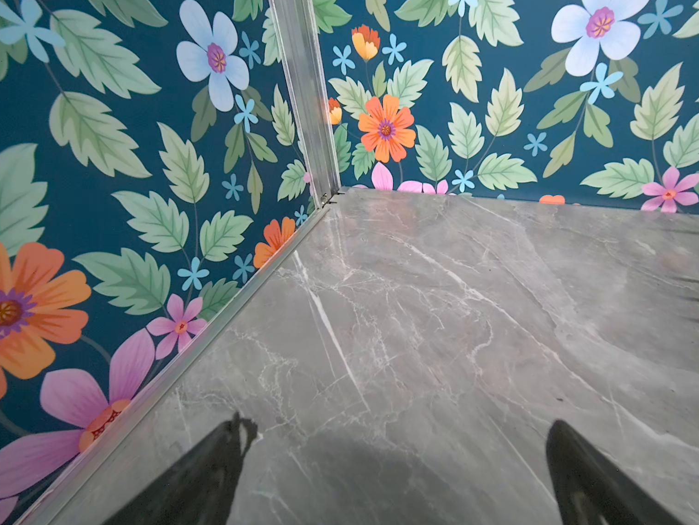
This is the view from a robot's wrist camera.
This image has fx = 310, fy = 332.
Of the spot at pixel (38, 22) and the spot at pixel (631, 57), the spot at pixel (38, 22) is higher.
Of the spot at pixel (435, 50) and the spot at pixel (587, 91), the spot at pixel (587, 91) is lower.
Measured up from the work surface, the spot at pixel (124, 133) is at 14 cm.
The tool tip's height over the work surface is 10 cm.
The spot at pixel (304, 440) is 0 cm above the work surface.
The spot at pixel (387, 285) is 0 cm above the work surface.
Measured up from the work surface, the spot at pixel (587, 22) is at 18 cm.
